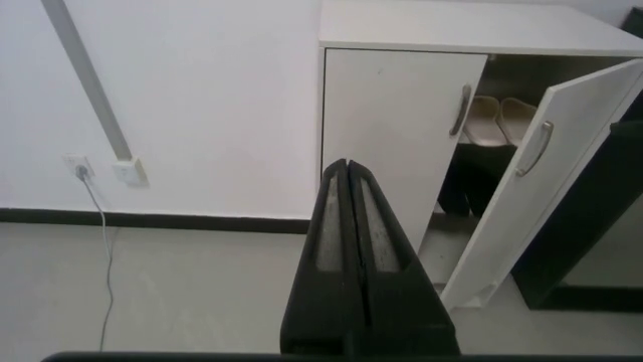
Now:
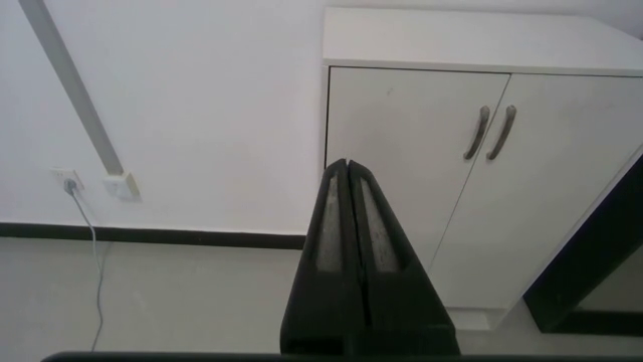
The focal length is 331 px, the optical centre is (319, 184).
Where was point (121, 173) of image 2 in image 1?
[129, 159]
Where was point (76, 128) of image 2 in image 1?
[89, 115]
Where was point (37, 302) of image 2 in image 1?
[51, 282]
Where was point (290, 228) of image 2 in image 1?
[290, 213]
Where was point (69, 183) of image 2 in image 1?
[81, 169]
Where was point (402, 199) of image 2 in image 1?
[394, 175]
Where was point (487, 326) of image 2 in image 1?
[478, 303]
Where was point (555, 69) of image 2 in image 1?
[528, 50]
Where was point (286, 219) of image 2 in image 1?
[285, 205]
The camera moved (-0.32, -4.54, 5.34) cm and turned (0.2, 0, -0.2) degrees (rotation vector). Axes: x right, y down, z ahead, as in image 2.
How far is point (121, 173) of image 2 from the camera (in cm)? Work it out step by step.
Match in image 1: (129, 159)
Lens distortion: small
Corrected for the turn = (129, 159) rotated by (-0.2, 0, 0.2) degrees = (129, 159)
Parallax in y = 159 − 173 = -14 px
Pixels from centre = 159 − 184 = -25 px
Depth = (focal length × move down − pixels from centre × move ahead) / parallax = (331 × (-4.54) − (-25) × 5.34) / (-14) = (-1502.74 − (-133.5)) / (-14) = -1369.24 / (-14) = 97.8 cm
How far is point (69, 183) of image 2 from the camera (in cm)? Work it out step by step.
Match in image 1: (81, 169)
Lens distortion: small
Corrected for the turn = (81, 169) rotated by (-0.2, 0, 0.2) degrees = (81, 169)
Parallax in y = 169 − 183 = -14 px
Pixels from centre = 169 − 184 = -15 px
Depth = (focal length × move down − pixels from centre × move ahead) / parallax = (331 × (-4.54) − (-15) × 5.34) / (-14) = (-1502.74 − (-80.1)) / (-14) = -1422.64 / (-14) = 101.6 cm
